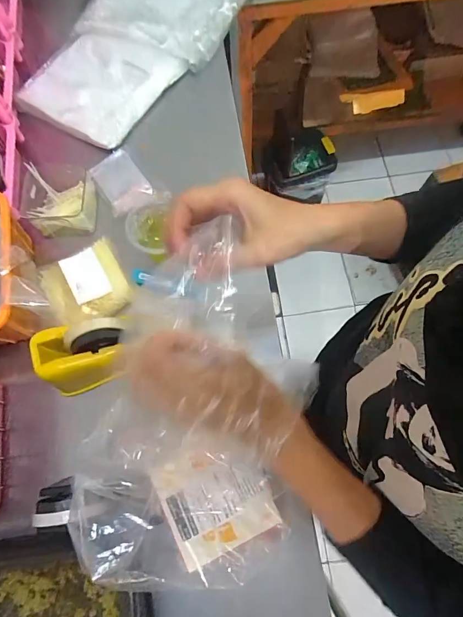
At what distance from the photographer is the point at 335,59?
1.25 m

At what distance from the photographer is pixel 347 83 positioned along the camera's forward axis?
126.2 centimetres

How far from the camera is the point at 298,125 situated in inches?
52.85

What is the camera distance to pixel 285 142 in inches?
55.10

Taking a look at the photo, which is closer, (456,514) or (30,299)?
(456,514)

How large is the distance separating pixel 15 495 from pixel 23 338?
228mm

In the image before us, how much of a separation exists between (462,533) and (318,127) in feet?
4.72

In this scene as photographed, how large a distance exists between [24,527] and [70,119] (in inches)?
27.54

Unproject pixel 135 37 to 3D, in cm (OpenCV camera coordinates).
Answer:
(-18.2, -50.5, 72.5)

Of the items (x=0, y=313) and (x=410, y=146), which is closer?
(x=0, y=313)

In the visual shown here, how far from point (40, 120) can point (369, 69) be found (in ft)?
3.58

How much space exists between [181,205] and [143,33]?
651 mm

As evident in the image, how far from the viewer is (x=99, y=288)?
1.756 ft

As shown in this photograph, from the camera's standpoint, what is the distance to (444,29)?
4.102 ft

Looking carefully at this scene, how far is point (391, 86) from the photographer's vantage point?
1208 mm

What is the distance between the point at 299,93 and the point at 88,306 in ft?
3.62

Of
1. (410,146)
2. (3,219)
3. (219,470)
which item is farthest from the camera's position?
(410,146)

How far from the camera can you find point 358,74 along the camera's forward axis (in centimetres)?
126.2

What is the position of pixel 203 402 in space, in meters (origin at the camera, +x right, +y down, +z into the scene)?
(-0.018, 0.066, 0.227)

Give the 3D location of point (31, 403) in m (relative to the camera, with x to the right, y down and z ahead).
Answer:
(-0.317, 0.159, 0.545)

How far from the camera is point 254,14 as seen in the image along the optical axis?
2.825 ft

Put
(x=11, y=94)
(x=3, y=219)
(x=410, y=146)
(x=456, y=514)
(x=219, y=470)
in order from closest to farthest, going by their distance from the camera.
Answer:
(x=456, y=514) < (x=219, y=470) < (x=3, y=219) < (x=11, y=94) < (x=410, y=146)
